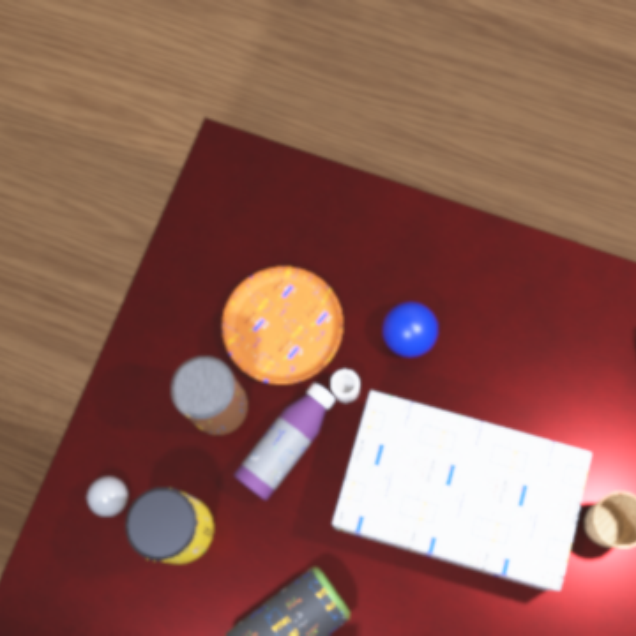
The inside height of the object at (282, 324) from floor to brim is 14 mm.
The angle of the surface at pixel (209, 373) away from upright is 90 deg.
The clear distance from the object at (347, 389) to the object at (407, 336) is 52 mm.
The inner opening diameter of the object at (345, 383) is 25 mm.
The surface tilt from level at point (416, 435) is 0 deg.
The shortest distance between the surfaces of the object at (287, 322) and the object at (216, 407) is 16 mm.
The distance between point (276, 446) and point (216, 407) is 99 mm.
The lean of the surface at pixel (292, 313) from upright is 90 deg.
